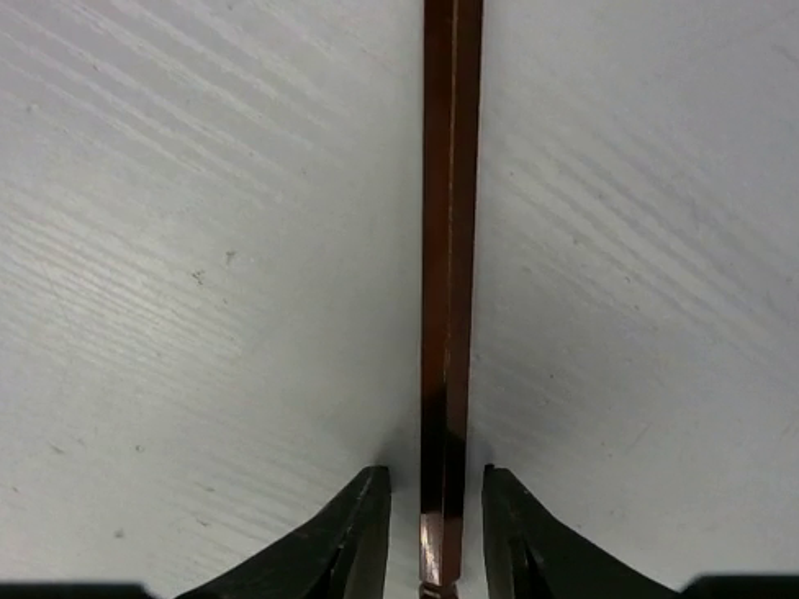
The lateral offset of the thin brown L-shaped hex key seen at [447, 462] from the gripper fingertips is 0.003 meters right.
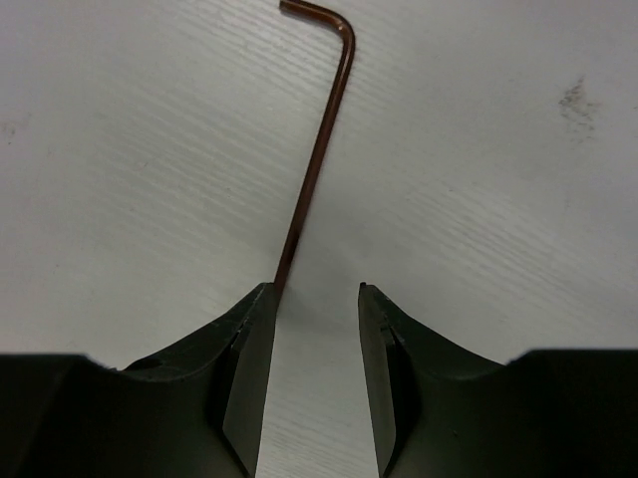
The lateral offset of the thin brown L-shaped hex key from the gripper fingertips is 0.002 meters right.
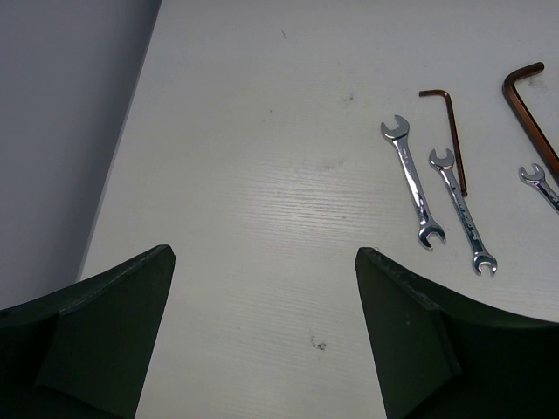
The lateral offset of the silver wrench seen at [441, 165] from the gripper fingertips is 0.175 meters right.
